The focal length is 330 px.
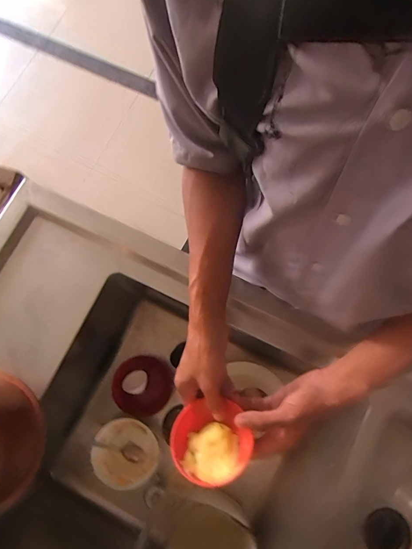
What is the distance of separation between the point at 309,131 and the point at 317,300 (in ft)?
0.828

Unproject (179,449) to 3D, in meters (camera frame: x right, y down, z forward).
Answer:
(-0.036, 0.236, 0.438)

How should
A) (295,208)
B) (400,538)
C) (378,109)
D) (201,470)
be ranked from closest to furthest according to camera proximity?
(378,109) → (295,208) → (201,470) → (400,538)

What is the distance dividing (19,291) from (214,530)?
596 mm

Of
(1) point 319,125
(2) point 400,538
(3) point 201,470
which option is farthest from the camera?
(2) point 400,538

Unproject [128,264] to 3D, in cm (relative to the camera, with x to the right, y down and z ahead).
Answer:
(-16.2, -2.0, 69.7)

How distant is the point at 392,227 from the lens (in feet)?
0.754

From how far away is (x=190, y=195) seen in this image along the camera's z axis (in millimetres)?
443

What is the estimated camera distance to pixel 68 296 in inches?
24.89

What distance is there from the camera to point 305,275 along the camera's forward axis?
39.7cm

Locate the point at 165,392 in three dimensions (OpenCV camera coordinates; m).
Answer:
(-0.113, 0.336, 0.925)

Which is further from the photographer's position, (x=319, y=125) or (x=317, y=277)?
(x=317, y=277)

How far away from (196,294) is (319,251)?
0.164m

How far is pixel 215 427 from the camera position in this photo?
45.3cm

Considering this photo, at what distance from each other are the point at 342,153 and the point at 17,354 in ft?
1.861

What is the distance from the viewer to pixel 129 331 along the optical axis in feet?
2.934

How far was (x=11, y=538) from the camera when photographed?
23.22 inches

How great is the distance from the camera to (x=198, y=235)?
1.464 ft

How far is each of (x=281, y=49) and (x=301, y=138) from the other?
5.1 centimetres

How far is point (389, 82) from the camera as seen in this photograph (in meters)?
0.176

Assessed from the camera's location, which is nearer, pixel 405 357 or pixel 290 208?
pixel 290 208

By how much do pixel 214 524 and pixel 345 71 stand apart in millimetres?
768

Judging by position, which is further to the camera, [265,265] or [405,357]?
[265,265]
